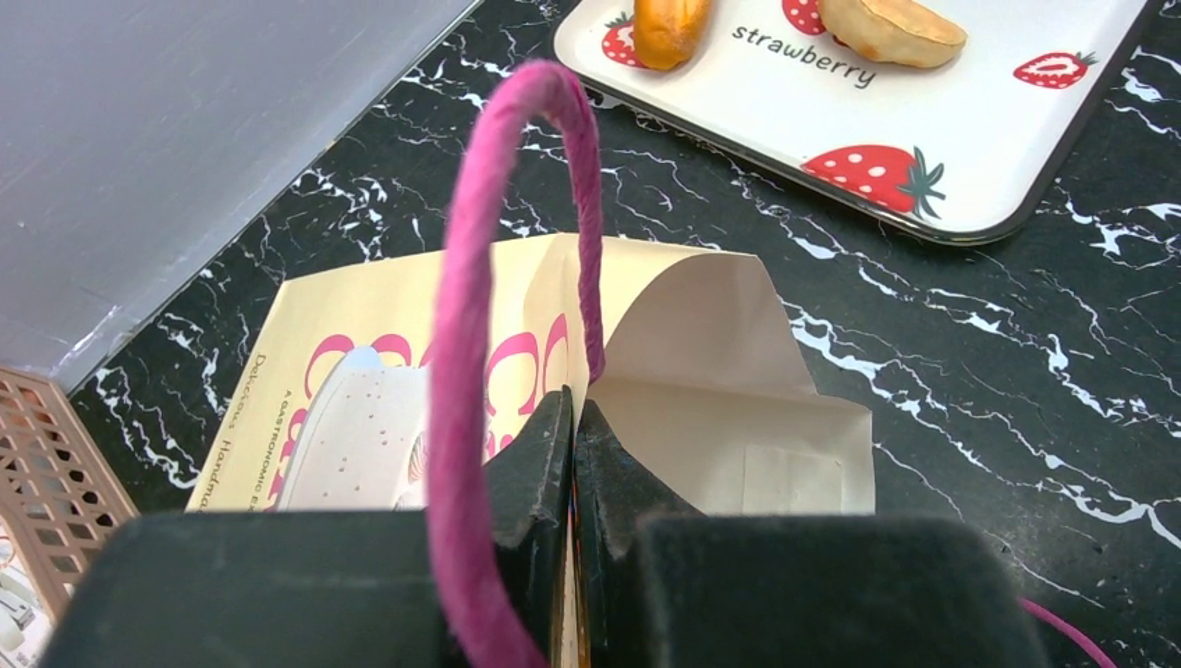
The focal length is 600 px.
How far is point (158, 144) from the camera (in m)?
0.42
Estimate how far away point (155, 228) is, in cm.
45.3
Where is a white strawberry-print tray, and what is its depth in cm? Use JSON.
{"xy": [936, 145], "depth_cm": 37.9}
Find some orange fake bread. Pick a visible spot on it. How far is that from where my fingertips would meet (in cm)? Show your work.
Where the fingertips would meet: pixel (571, 415), depth ≈ 14.9 cm
Orange fake bread: pixel (653, 28), depth ≈ 41.4 cm
Forward = object depth - fingertip depth = 41.4 - 14.9 = 26.5 cm
Right of the fingertips ≈ 5.3 cm
Down from the fingertips ≈ -23.4 cm
Distance = √(forward² + right² + down²) = √(26.5² + 5.3² + (-23.4)²) = 35.7 cm
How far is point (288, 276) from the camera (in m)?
0.45
